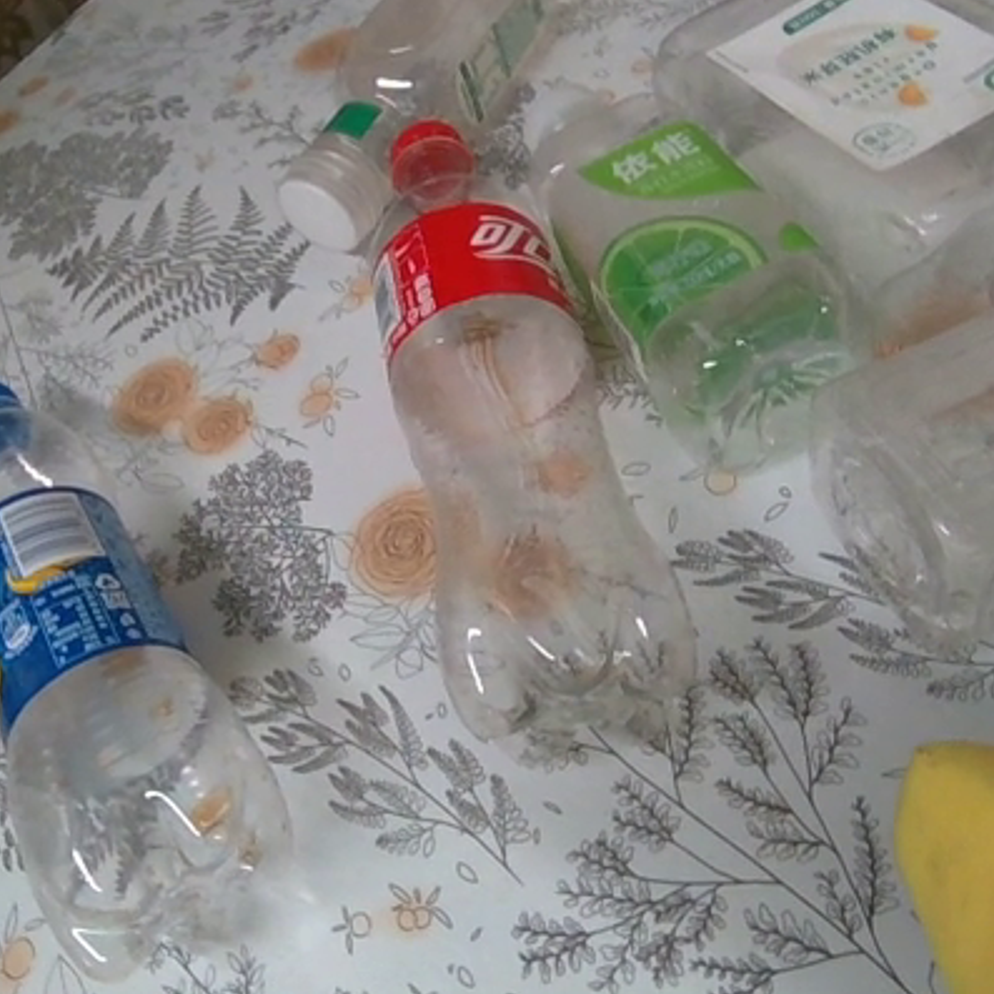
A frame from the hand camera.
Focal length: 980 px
approach-axis distance from fingertips to the blue-labelled bottle at column 101, row 702 (centimeters): 12.7
left or right from the fingertips to the white-labelled bottle at column 882, row 76: right
finger-to-red-labelled bottle at column 514, row 464 gap (centimeters): 16.2
claw tip to the green-labelled bottle at column 684, row 256 distance (centimeters): 21.1
the blue-labelled bottle at column 101, row 702 L-R distance from jaws (centimeters; positive means right): -7.7
